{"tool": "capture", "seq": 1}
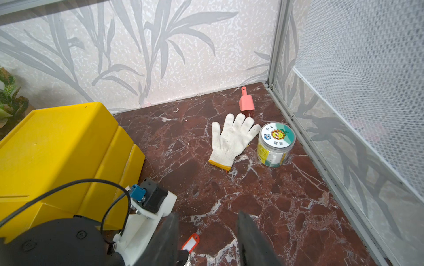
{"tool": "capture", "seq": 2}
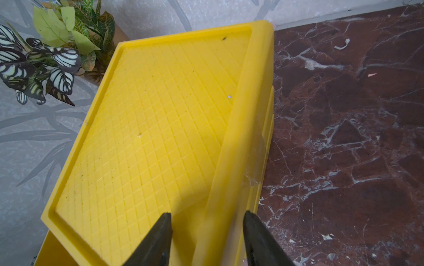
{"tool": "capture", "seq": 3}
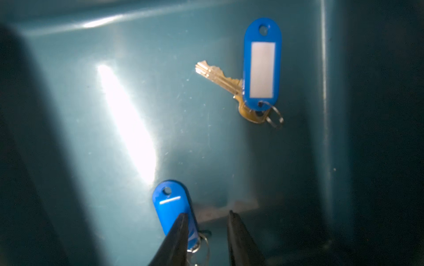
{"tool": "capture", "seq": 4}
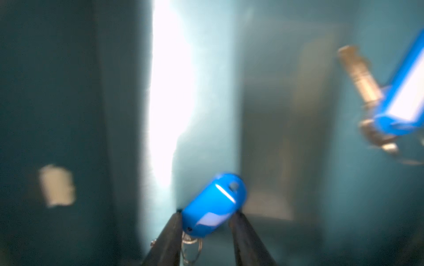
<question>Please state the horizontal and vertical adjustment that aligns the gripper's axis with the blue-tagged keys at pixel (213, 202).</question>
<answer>0.003 metres to the right; 0.020 metres up</answer>
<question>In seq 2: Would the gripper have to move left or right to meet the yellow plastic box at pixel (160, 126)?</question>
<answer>Left</answer>
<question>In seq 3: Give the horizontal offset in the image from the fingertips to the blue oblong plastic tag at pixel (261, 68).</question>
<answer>0.031 metres to the right</answer>
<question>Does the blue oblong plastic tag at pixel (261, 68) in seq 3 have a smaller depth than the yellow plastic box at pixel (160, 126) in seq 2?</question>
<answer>Yes</answer>
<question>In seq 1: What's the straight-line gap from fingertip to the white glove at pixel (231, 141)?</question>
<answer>Around 0.398 metres</answer>
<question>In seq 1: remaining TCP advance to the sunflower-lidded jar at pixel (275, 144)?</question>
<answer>Around 0.251 metres</answer>
